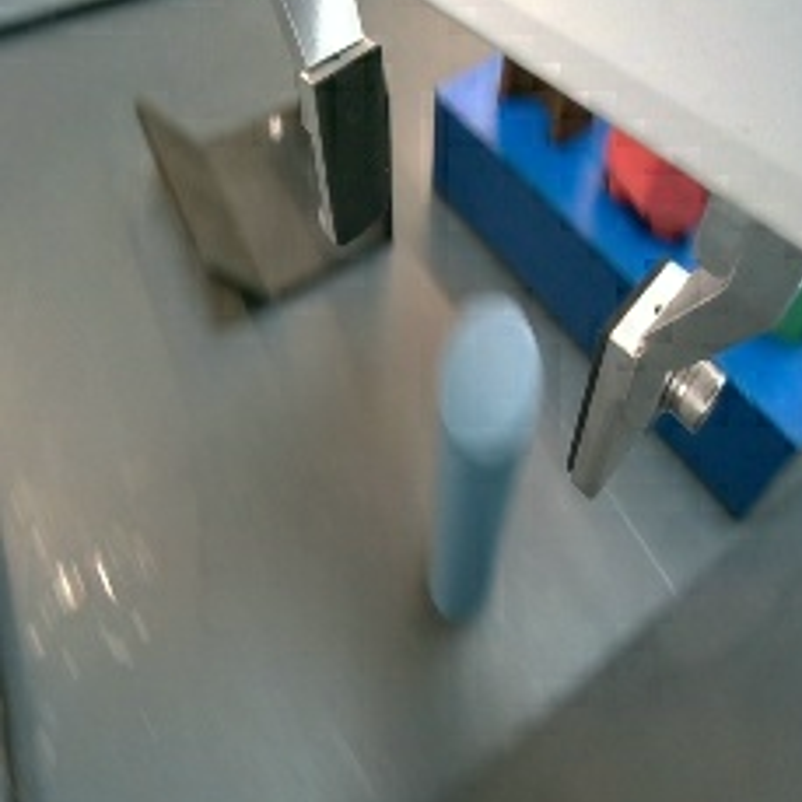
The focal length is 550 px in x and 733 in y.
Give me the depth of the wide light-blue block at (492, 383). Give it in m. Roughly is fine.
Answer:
0.16 meters
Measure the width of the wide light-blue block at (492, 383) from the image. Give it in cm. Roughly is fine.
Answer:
2 centimeters
